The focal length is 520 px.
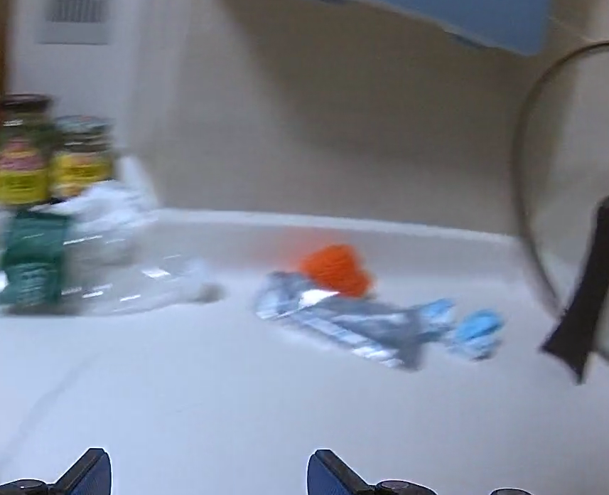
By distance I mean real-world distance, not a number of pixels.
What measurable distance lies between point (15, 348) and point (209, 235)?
0.188m

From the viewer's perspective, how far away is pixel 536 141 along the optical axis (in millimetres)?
574

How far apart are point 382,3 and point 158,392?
31.2cm

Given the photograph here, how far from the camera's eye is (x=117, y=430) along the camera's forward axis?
27.1cm

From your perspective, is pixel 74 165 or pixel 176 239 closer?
pixel 176 239

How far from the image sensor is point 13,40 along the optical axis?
1.661 feet

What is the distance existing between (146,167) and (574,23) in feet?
1.654

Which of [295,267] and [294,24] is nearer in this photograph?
[294,24]

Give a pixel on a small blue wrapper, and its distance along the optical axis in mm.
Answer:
[474,332], 442 mm

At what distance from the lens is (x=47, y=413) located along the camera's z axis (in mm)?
267

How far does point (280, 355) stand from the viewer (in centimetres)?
38.0

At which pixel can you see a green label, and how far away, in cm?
(33, 261), 34.9 cm

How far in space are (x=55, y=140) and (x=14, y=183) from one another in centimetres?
6.3

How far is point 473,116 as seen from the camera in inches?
20.83

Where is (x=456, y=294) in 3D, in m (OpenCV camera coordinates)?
(0.167, 0.046, 0.566)

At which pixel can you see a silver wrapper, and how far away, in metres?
(346, 318), 0.422 metres

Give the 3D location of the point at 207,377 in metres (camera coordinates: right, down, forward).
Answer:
(-0.063, 0.085, 0.338)

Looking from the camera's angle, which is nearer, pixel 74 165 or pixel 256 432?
pixel 256 432

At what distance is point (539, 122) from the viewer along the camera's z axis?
0.563 metres

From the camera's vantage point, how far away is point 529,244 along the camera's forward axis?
591mm
